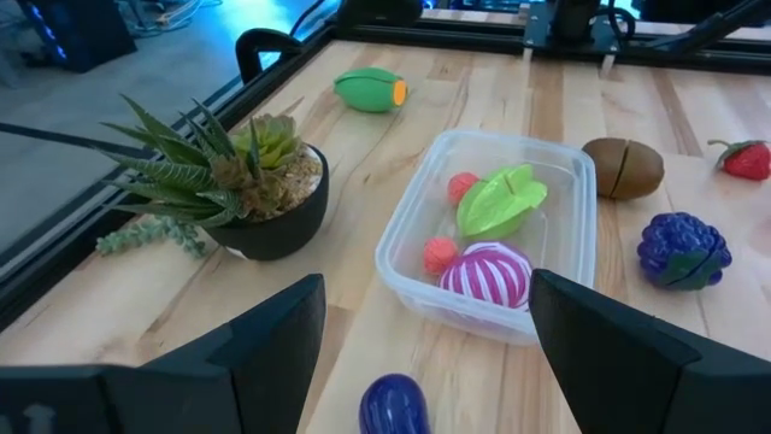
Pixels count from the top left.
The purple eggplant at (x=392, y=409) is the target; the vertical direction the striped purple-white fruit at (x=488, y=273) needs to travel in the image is down.
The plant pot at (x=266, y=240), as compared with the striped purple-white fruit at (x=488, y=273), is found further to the left in the image.
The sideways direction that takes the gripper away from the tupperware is left.
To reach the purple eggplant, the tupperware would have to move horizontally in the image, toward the left.
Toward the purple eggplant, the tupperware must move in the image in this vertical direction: down.
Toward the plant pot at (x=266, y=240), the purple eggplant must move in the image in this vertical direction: up.
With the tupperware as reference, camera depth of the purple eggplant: closer.
